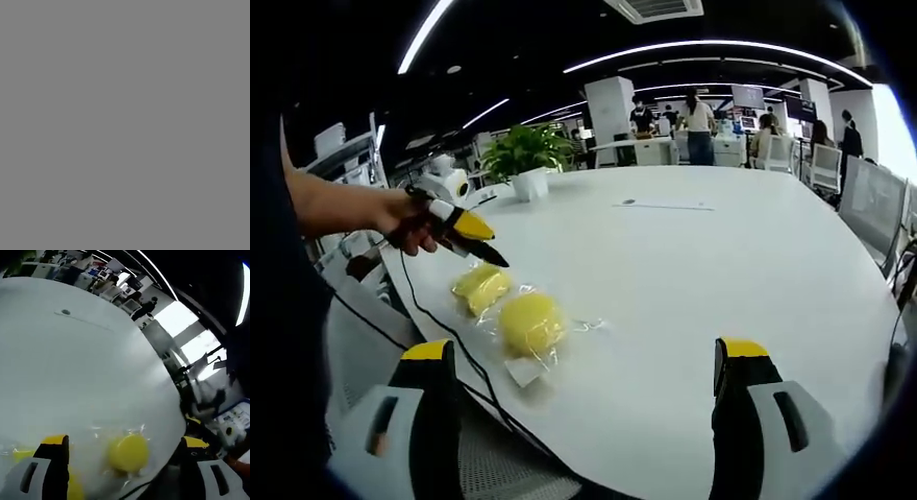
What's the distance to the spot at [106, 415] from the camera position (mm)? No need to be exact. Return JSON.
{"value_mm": 216}

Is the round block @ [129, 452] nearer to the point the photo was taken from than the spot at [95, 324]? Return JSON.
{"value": true}

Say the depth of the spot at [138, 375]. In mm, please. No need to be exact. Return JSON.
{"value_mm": 413}

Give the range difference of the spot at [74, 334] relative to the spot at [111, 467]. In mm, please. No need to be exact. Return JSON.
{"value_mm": 145}

